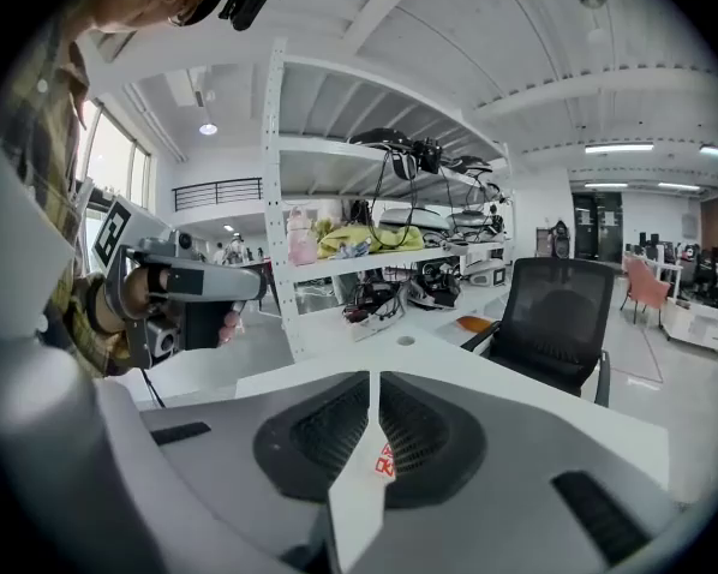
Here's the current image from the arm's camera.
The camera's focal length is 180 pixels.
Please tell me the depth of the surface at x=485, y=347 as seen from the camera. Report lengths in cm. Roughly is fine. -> 81 cm
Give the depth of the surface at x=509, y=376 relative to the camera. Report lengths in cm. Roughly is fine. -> 33 cm
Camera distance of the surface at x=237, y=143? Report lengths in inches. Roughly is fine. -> 188 in
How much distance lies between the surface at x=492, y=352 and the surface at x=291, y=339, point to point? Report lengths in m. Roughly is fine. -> 1.00 m
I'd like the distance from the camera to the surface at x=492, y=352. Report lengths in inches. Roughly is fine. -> 32 in
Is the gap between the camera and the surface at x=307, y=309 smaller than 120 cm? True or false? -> false
